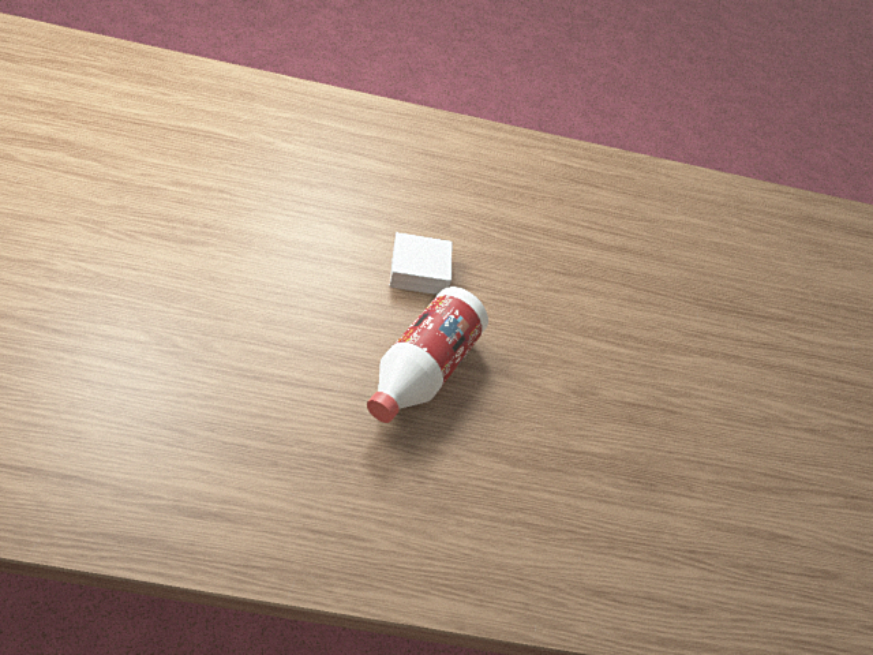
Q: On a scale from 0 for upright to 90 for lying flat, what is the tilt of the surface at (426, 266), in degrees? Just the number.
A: 90
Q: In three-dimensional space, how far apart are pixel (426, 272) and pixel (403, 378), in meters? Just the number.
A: 0.18
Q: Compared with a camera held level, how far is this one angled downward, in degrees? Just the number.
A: 49
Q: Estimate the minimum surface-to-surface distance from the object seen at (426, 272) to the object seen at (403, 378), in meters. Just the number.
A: 0.04
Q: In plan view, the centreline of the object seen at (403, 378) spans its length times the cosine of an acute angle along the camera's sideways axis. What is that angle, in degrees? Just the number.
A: 59
